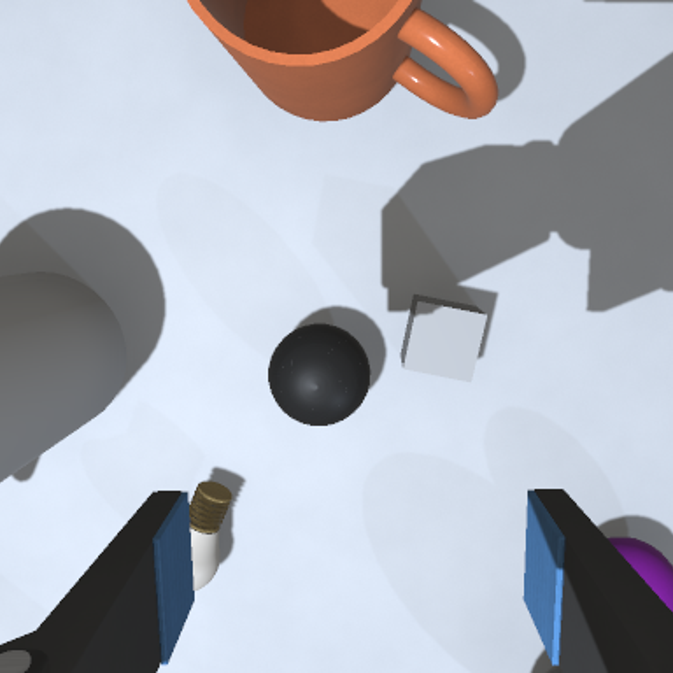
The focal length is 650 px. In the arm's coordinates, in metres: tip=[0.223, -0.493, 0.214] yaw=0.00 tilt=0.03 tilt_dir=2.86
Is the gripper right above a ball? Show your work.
Ball: pixel (319, 374)
Where the gripper would land: (366, 378)
Offset right in the image ≈ -0.017 m
Offset up in the image ≈ 0.005 m
Image right, in the arm's axes = (cos(yaw), sin(yaw)) = (cos(0.00), sin(0.00)) = (1.000, 0.000)
Image up, in the arm's axes = (-sin(yaw), cos(yaw)) = (0.000, 1.000)
Move = offset right · image right + offset up · image up = -0.017 · (1.000, 0.000) + 0.005 · (0.000, 1.000) = (-0.017, 0.005) m
Target = tip + move = (0.223, -0.493) + (-0.017, 0.005) = (0.206, -0.488) m
Distance to move = √((-0.017)² + 0.005²) = 0.018 m
Lined up (within 0.02 m)? 0.018 < 0.02, so yes
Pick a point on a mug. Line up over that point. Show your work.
Mug: pixel (353, 65)
Where the gripper would land: (366, 378)
Offset right in the image ≈ -0.002 m
Offset up in the image ≈ 0.108 m
Image right, in the arm's axes = (cos(yaw), sin(yaw)) = (cos(0.00), sin(0.00)) = (1.000, 0.000)
Image up, in the arm's axes = (-sin(yaw), cos(yaw)) = (0.000, 1.000)
Move = offset right · image right + offset up · image up = -0.002 · (1.000, 0.000) + 0.108 · (0.000, 1.000) = (-0.002, 0.108) m
Target = tip + move = (0.223, -0.493) + (-0.002, 0.108) = (0.221, -0.385) m
Distance to move = √((-0.002)² + 0.108²) = 0.108 m
Lined up to begin with (within 0.02 m)? 0.108 ≥ 0.02, so no
